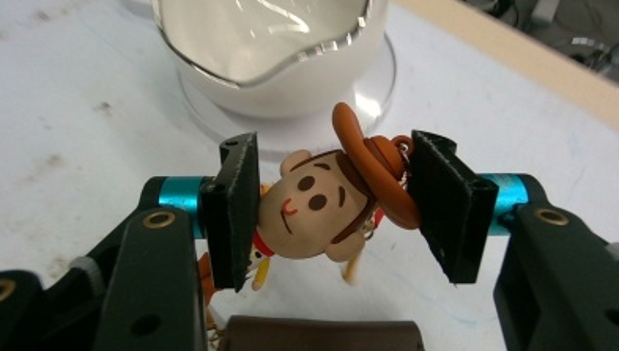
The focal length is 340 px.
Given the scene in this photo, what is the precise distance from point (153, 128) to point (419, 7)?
271 millimetres

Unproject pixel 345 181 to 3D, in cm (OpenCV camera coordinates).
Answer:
(1.1, 0.2, 10.8)

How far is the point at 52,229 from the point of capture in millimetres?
206

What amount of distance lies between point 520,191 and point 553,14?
1.462 metres

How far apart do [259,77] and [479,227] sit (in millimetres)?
126

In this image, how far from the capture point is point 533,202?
8.2cm

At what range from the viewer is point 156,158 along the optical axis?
0.758ft

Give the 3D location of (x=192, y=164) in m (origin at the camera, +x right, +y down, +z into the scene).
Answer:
(-0.079, -0.007, 0.230)

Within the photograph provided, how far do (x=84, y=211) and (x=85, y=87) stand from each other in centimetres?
10.3

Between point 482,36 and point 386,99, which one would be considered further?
point 482,36

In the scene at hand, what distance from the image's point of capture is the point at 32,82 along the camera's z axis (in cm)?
25.4

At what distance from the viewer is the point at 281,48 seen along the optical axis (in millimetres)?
259

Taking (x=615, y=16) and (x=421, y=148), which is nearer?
(x=421, y=148)

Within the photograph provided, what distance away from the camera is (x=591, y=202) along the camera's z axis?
0.233 metres

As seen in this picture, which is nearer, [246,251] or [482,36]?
[246,251]

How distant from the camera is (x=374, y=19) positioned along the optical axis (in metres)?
0.174

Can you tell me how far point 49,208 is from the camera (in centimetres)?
21.1

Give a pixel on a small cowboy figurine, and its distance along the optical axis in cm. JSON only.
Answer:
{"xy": [331, 205], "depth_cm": 10.3}
